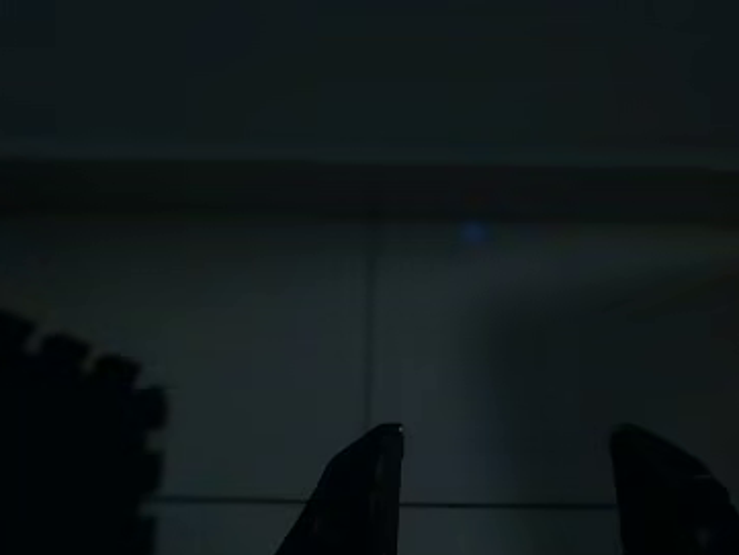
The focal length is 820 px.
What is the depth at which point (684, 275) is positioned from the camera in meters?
0.781

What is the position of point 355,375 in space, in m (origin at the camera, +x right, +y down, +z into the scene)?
(-0.012, 0.087, 0.718)

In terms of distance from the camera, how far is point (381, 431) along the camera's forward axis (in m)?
0.096

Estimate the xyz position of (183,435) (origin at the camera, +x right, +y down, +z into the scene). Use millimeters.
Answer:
(-156, 134, 693)

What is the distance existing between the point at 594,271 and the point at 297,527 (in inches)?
28.73

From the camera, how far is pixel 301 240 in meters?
0.783

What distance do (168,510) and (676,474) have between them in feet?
2.093

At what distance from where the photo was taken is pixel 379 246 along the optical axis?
77.6 centimetres

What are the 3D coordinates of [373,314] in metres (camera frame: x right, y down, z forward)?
(0.005, 0.034, 0.745)

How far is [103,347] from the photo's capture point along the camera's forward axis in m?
0.744

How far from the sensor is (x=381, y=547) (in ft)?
0.269

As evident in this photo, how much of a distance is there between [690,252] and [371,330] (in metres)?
0.329

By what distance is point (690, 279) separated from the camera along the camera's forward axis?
779 millimetres

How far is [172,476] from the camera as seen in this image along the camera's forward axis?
67.6 cm

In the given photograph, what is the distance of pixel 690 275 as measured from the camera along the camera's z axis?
781mm
